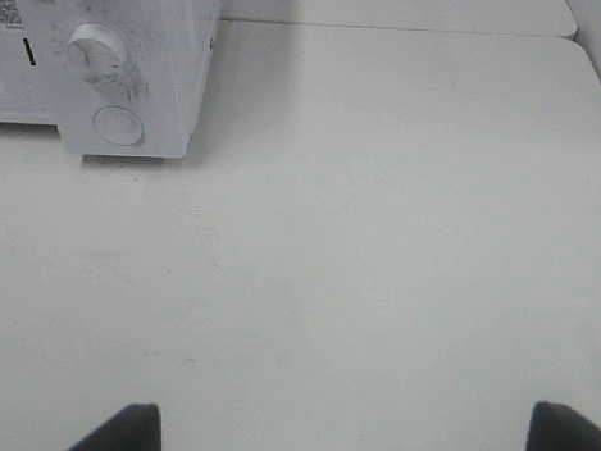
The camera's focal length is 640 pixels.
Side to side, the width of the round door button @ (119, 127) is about 3.6 cm.
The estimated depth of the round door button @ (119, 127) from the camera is 48.2 cm.
